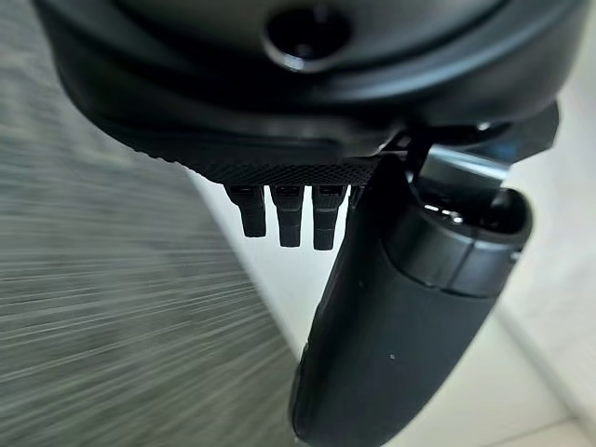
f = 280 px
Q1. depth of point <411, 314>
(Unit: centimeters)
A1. ~6.2 cm

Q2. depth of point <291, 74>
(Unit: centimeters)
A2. ~4.7 cm

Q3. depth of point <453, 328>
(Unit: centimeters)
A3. ~6.3 cm

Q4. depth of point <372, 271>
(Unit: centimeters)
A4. ~6.1 cm

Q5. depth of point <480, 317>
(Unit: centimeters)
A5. ~6.2 cm

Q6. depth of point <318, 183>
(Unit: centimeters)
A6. ~8.9 cm

